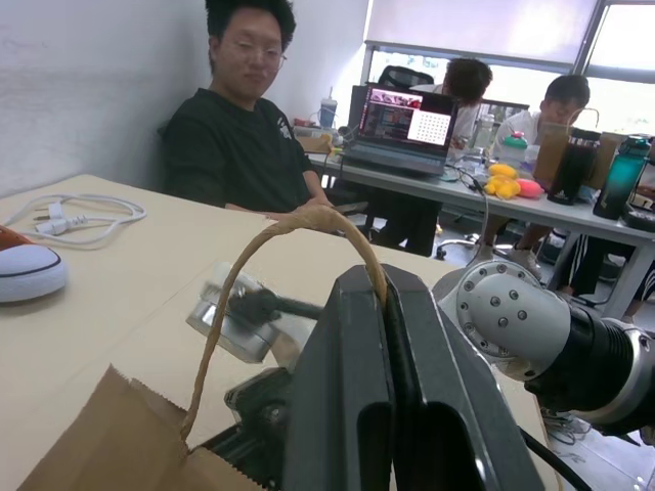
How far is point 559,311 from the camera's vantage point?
0.240 m

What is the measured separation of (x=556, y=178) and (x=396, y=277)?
1.276 metres

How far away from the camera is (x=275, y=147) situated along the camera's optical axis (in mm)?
1097

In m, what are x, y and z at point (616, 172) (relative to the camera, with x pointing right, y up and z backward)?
(0.753, 0.201, -1.065)

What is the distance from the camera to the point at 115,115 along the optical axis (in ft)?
2.901

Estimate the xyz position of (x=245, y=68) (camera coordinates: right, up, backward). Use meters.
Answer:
(-0.207, 0.435, -0.971)

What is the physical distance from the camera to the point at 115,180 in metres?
0.926

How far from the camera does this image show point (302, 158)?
119.9cm

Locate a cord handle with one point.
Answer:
[298,219]

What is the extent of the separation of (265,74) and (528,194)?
79.9 cm

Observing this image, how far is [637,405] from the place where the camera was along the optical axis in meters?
0.235

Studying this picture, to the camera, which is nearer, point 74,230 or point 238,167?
point 74,230

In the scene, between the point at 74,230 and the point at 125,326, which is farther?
the point at 74,230

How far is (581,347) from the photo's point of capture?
0.776 feet

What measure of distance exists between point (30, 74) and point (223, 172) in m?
0.410

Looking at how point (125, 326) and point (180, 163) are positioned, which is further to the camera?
point (180, 163)

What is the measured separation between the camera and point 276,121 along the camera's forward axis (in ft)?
3.656

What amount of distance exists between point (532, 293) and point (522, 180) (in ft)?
3.431
